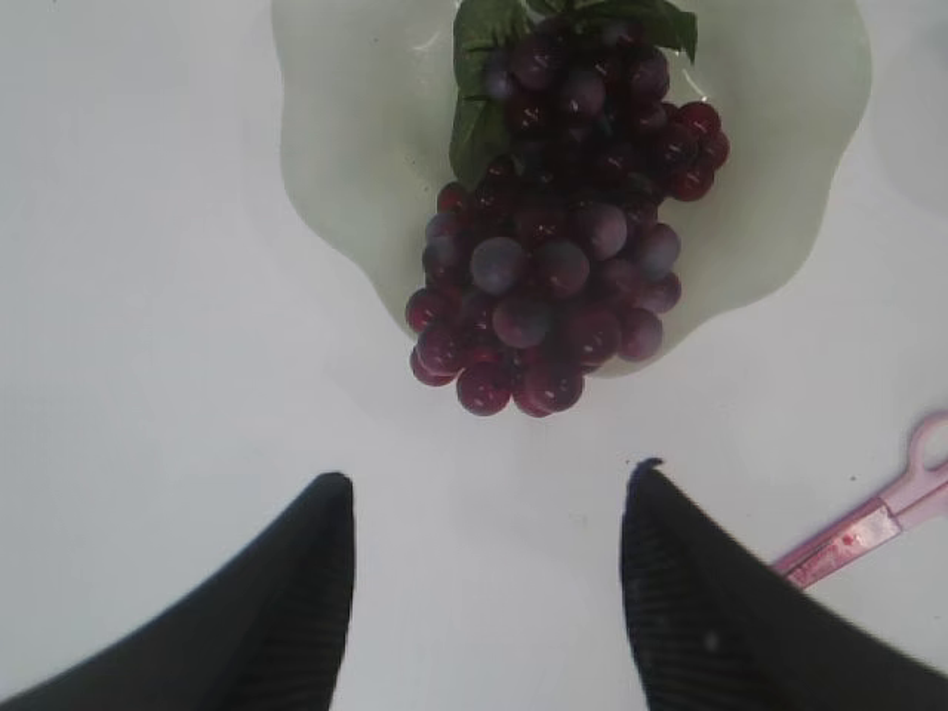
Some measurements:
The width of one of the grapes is 1.6 centimetres.
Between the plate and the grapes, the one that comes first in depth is the grapes.
